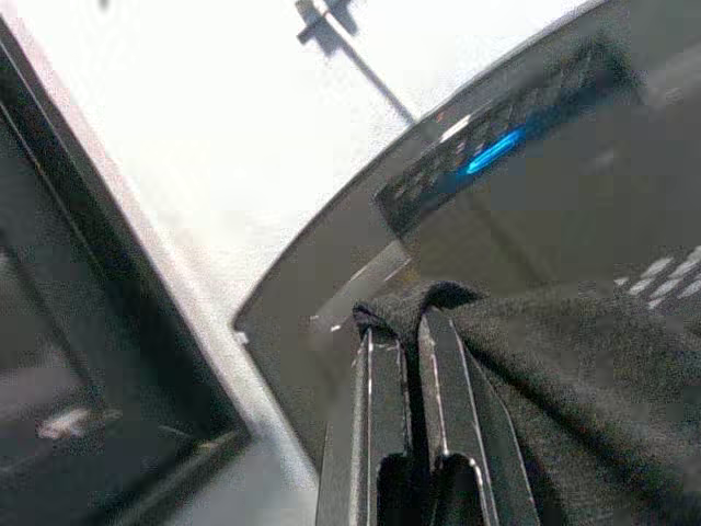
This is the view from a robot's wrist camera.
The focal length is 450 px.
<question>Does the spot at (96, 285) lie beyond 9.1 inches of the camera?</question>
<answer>Yes.</answer>
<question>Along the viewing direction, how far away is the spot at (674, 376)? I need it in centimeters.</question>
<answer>9.7</answer>
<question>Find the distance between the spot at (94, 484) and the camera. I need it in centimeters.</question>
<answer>36.9</answer>
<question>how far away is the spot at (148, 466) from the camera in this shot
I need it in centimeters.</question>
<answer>40.7</answer>
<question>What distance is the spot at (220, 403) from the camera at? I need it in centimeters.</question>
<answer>47.5</answer>
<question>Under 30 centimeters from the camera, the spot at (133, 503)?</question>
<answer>No.</answer>
